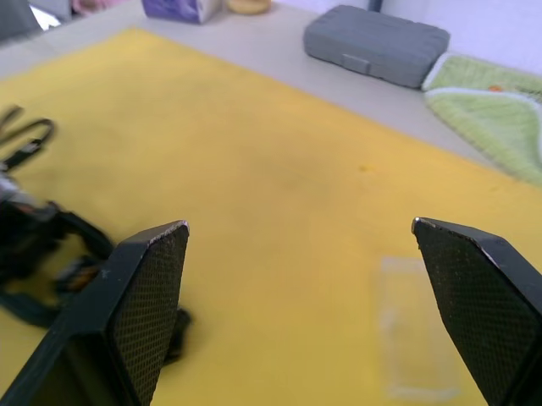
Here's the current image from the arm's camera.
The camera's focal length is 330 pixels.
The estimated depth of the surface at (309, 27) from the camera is 19.6 inches.
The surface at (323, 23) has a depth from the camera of 19.6 inches.
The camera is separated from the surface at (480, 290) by 2.8 inches.
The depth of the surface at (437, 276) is 3.5 inches.
